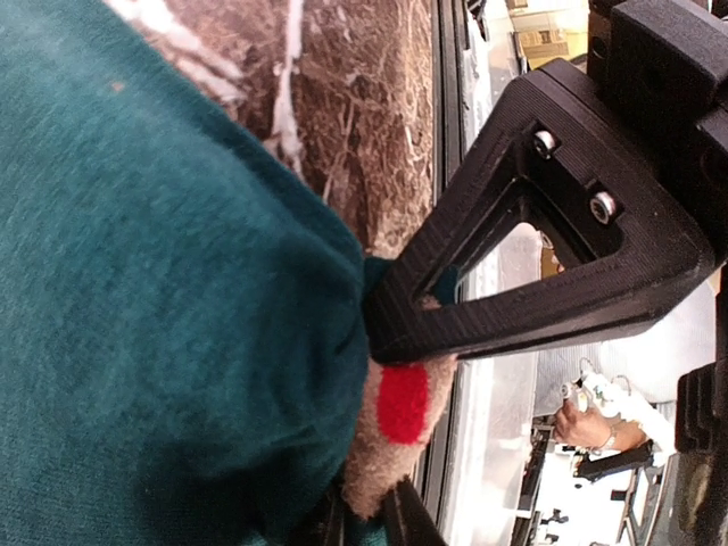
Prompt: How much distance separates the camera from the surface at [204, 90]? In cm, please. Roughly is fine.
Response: Its depth is about 6 cm.

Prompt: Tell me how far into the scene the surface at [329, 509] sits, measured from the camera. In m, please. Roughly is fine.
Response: It's roughly 0.07 m from the lens.

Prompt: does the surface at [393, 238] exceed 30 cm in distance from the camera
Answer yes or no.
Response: No.

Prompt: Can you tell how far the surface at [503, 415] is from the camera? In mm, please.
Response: I'd estimate 310 mm.

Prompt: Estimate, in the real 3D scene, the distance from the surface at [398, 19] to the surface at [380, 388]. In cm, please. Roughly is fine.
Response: My estimate is 15 cm.

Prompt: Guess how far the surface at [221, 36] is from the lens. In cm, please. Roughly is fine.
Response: 7 cm, roughly.

